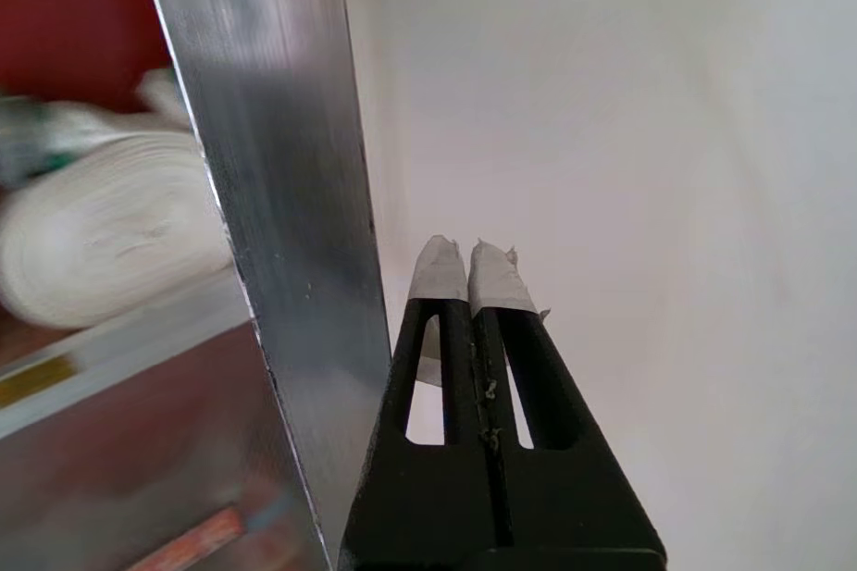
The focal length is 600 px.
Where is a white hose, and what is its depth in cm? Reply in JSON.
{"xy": [108, 233], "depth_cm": 68.4}
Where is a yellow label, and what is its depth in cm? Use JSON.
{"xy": [55, 369], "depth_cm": 67.9}
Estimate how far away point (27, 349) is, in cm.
68.1
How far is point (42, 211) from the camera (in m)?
0.637
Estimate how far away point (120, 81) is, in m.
0.724
